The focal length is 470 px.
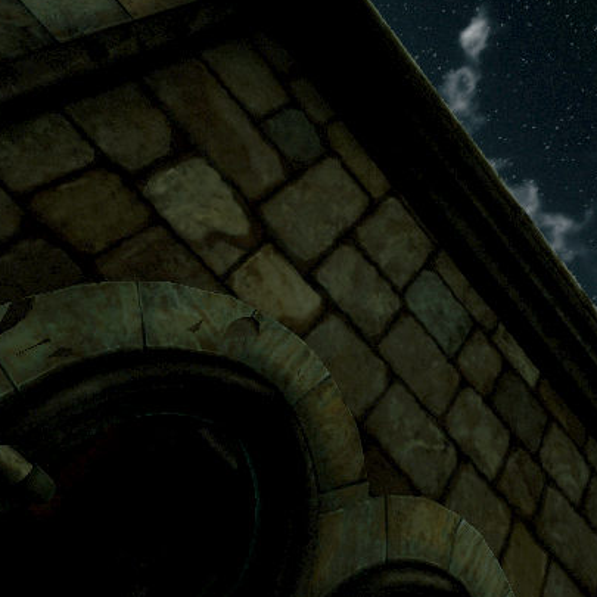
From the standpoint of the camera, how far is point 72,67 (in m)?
1.51

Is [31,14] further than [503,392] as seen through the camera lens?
No

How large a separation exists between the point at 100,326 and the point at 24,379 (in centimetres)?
23

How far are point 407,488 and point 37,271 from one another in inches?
58.6

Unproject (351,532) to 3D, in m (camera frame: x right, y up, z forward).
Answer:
(0.20, -0.82, 1.69)

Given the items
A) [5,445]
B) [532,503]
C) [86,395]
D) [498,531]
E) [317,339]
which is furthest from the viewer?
[532,503]

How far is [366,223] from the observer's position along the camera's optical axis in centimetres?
212

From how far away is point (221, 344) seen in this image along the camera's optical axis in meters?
1.67

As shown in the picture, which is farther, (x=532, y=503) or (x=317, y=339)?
(x=532, y=503)

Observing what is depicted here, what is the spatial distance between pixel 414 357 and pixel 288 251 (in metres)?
0.73

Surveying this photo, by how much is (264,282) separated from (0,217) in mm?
809

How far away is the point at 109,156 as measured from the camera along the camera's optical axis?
5.49 feet

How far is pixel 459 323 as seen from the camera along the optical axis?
7.34 feet

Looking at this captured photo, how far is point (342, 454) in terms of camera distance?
5.78ft

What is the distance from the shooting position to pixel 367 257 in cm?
209

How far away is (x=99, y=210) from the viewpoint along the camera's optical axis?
5.25 feet

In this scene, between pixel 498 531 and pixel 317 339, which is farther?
pixel 498 531

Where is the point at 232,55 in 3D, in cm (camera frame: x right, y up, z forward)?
(-27, 104, 202)

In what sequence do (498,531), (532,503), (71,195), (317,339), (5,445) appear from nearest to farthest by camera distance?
(5,445) → (71,195) → (317,339) → (498,531) → (532,503)

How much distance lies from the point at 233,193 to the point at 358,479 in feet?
3.84

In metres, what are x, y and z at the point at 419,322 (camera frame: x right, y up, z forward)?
(0.56, -0.11, 2.12)

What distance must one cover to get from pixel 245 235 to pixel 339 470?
934mm

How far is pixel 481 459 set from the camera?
2080mm
